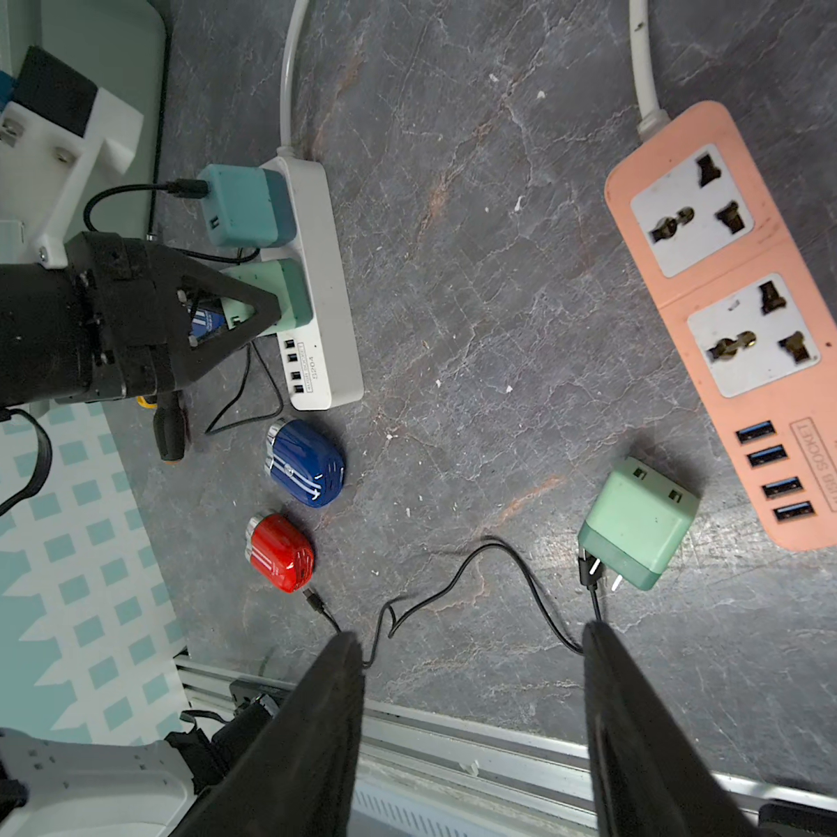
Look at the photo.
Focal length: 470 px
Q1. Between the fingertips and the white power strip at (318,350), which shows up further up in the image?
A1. The white power strip at (318,350) is further up in the image.

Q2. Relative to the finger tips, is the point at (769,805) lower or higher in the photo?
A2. In the photo, the point at (769,805) appears lower than the finger tips.

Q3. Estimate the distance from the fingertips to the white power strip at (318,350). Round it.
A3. The gap is 27cm.

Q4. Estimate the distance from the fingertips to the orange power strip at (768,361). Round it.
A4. The gap is 15cm.

